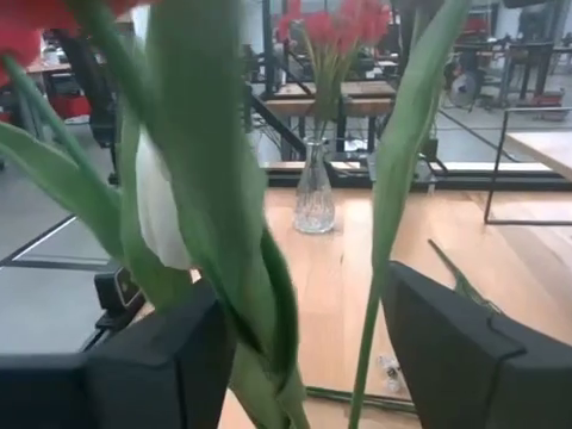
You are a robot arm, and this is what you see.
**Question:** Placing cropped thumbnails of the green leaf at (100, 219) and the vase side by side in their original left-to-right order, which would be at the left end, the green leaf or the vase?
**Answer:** The green leaf

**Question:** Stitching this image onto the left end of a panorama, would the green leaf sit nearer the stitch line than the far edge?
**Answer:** No

